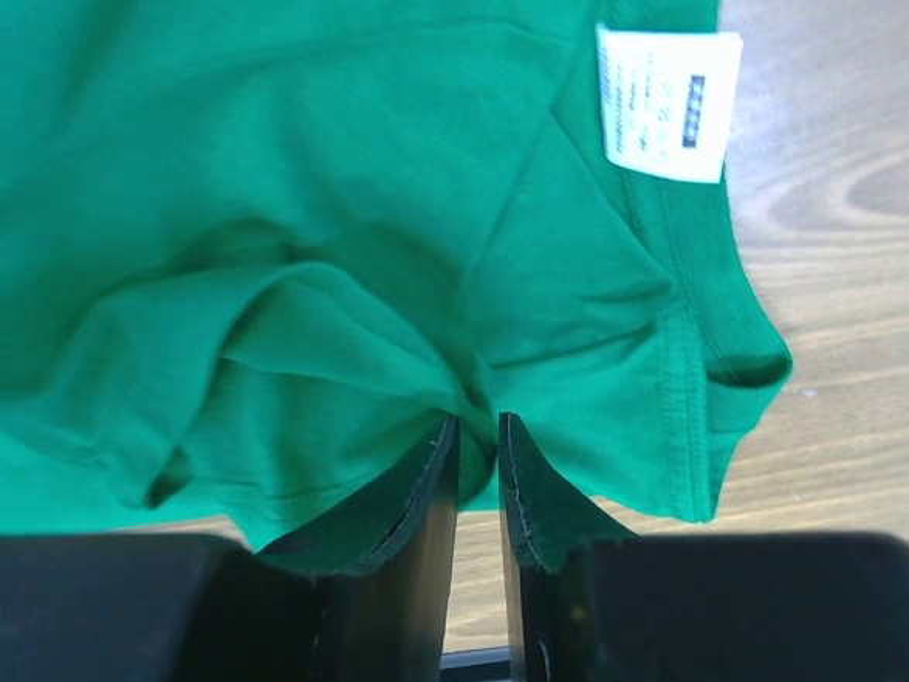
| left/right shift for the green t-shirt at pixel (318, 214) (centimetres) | left by 4.0 |
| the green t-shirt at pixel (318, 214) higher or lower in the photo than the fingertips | higher |
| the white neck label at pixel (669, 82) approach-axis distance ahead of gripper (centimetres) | 4.8 |
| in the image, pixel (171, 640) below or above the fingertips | below |
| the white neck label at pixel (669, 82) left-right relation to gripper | right |
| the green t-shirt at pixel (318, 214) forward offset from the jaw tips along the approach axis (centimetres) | 4.3 |
